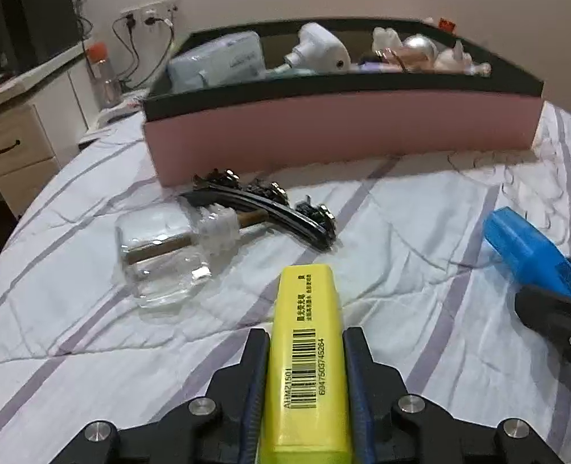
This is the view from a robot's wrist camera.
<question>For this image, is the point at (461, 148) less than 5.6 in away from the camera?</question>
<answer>No</answer>
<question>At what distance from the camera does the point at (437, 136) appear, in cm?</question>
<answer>Approximately 21 cm</answer>
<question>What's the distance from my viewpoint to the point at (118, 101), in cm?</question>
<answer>Approximately 117 cm</answer>
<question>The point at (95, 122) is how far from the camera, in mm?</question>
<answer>Approximately 1082 mm</answer>
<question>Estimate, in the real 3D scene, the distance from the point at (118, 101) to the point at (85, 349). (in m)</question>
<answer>Approximately 1.31 m</answer>
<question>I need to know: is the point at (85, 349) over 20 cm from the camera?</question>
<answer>No</answer>
